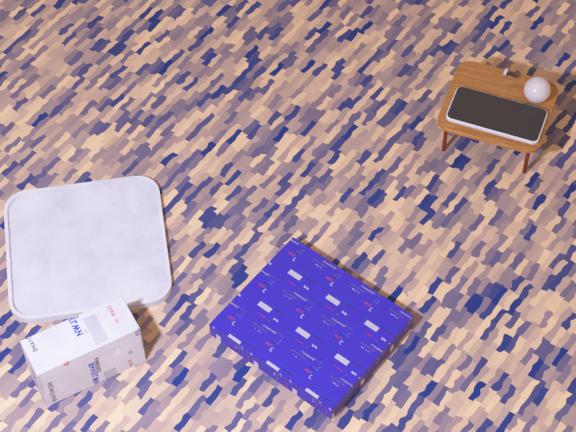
Let me know the depth of the box at (83, 351).
Options: 9.9 feet | 4.6 feet | 14.5 feet | 6.7 feet
6.7 feet
Let me know the depth of the tray at (86, 248).
Options: 7.4 feet | 14.3 feet | 3.9 feet
7.4 feet
Let me know the depth of the spot at pixel (122, 258).
Options: 7.4 feet | 3.6 feet | 5.2 feet
7.4 feet
Let me know the depth of the spot at pixel (41, 199).
Options: 7.6 feet | 11.6 feet | 17.8 feet
7.6 feet
Let me know the depth of the phone at (497, 115).
Options: 7.6 feet | 46.7 feet | 25.5 feet | 13.9 feet
7.6 feet
Let me know the depth of the spot at pixel (293, 240).
Options: 61.7 feet | 30.3 feet | 14.9 feet | 7.3 feet
7.3 feet
Depth to the ball at (537, 90), please.
Options: 7.5 feet | 5.1 feet
7.5 feet
Estimate the distance from the camera to the spot at pixel (121, 266).
Options: 13.0 feet | 7.4 feet
7.4 feet
